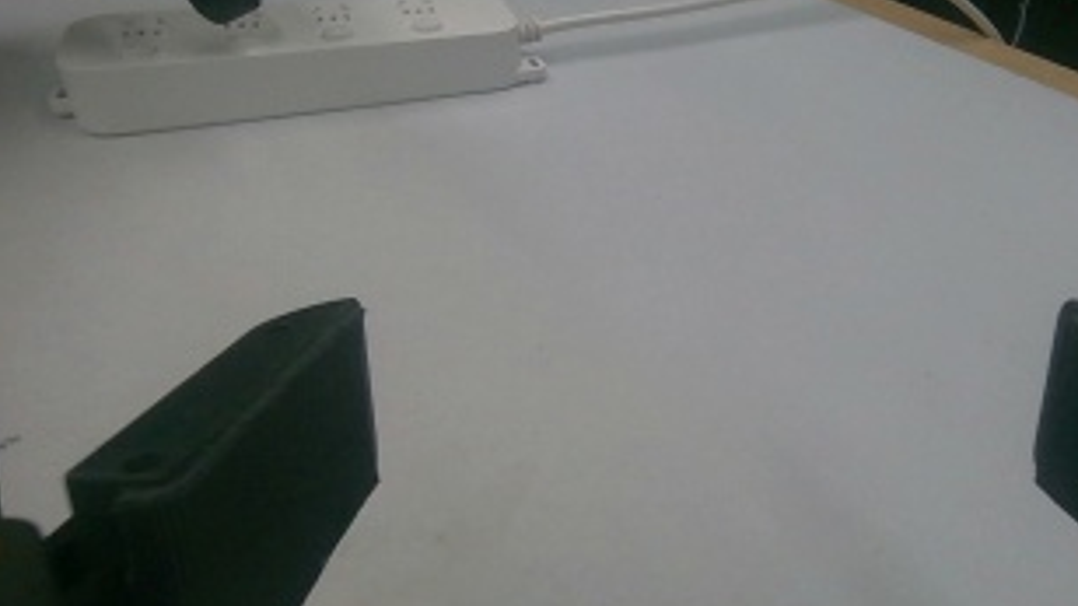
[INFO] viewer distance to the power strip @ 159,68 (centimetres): 32.5
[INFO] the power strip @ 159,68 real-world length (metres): 0.197
